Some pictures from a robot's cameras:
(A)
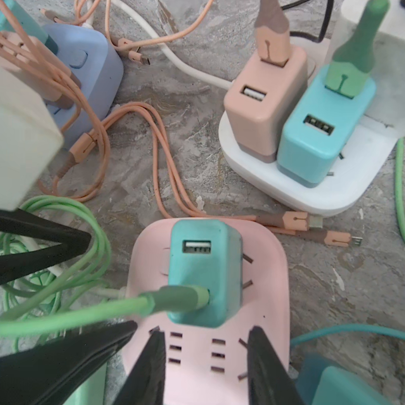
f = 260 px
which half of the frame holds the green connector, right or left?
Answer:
Right.
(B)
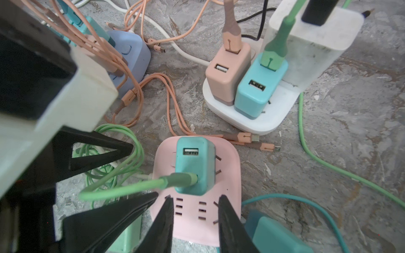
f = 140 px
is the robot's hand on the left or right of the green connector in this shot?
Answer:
Left.
